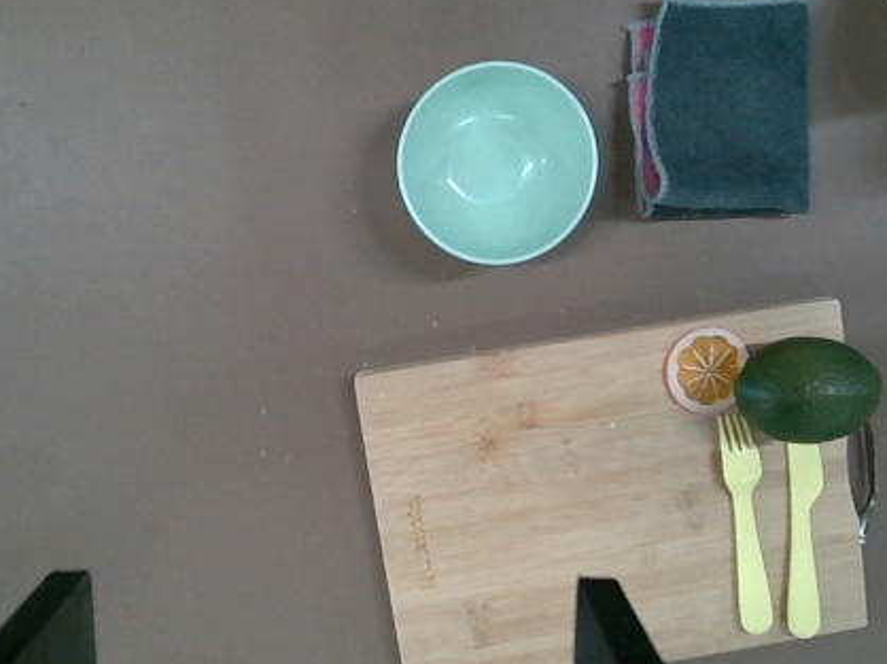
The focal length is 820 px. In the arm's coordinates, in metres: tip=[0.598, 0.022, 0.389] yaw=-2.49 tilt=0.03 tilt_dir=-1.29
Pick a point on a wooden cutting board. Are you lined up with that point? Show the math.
Wooden cutting board: pixel (540, 465)
Spot straight below the gripper: (368, 335)
Error right in the image ≈ 0.115 m
Error up in the image ≈ -0.088 m
Image right, in the arm's axes = (cos(yaw), sin(yaw)) = (cos(-2.49), sin(-2.49)) = (-0.795, -0.606)
Image up, in the arm's axes = (-sin(yaw), cos(yaw)) = (0.606, -0.795)
Move = error right × image right + error up × image up = 0.115 × (-0.795, -0.606) + (-0.088) × (0.606, -0.795) = (-0.145, 0.000) m
New position = tip + move = (0.598, 0.022) + (-0.145, 0.000) = (0.453, 0.022) m
Length of the move = √((-0.145)² + 0.000²) = 0.145 m
Lined up (within 0.02 m)? 0.145 ≥ 0.02, so no
